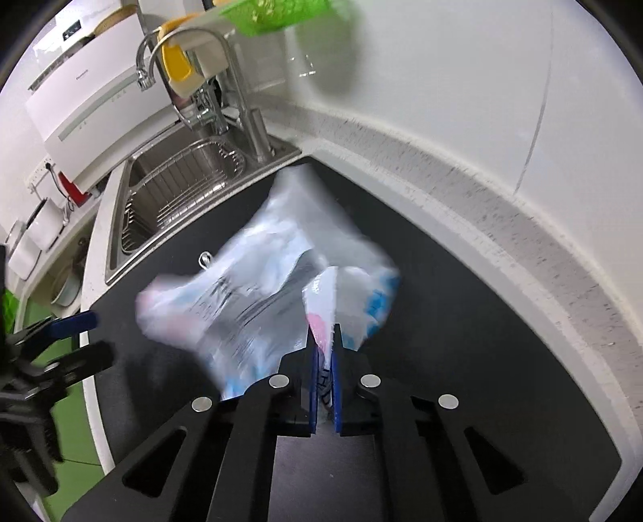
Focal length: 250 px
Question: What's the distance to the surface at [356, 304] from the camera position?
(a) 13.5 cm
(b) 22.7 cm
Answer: (a) 13.5 cm

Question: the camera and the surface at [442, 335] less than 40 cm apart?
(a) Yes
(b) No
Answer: (a) Yes

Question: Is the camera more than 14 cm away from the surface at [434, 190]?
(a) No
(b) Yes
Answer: (b) Yes

